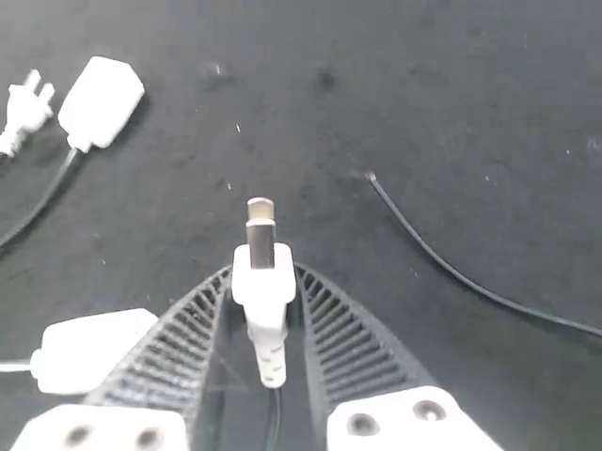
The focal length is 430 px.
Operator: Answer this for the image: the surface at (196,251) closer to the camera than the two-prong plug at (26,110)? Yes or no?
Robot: yes
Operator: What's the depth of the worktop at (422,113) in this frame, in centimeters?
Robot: 24 centimeters
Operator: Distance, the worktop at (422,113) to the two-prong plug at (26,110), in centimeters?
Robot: 25 centimeters
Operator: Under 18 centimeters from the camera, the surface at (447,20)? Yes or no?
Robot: no
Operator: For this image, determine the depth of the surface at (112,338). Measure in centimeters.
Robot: 19 centimeters
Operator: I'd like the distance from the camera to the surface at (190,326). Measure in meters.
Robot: 0.10 meters
